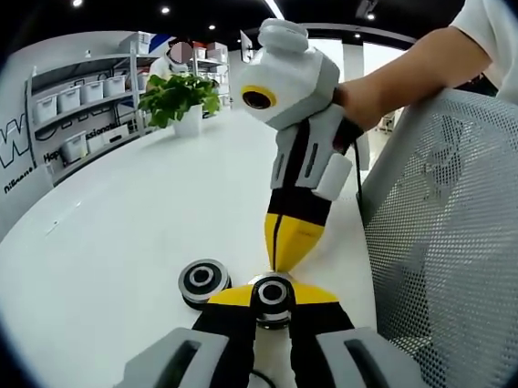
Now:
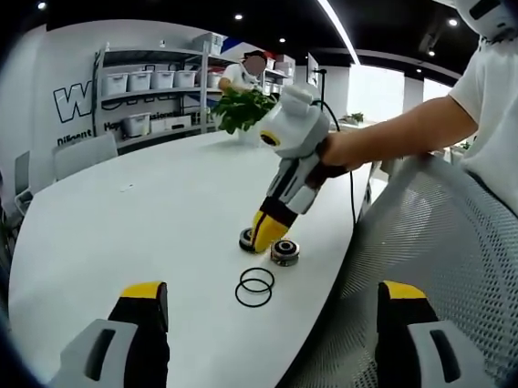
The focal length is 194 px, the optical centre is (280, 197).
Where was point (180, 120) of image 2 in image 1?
[117, 131]
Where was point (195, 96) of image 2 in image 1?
[129, 102]
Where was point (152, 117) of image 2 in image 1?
[89, 136]
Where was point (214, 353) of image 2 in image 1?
out of view
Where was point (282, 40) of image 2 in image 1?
[212, 27]
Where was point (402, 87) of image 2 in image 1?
[341, 54]
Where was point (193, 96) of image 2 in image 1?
[127, 102]
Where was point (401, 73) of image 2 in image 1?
[339, 41]
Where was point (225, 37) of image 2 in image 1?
[153, 35]
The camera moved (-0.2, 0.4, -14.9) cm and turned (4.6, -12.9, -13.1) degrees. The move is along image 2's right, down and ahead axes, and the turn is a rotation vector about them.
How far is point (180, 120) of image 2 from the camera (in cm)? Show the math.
Match in image 1: (117, 131)
Lens distortion: too large to triangulate
Depth by eye ≈ 224.7 cm
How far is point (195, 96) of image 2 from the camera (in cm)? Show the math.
Match in image 1: (129, 102)
Lens distortion: too large to triangulate
Depth by eye ≈ 248.7 cm
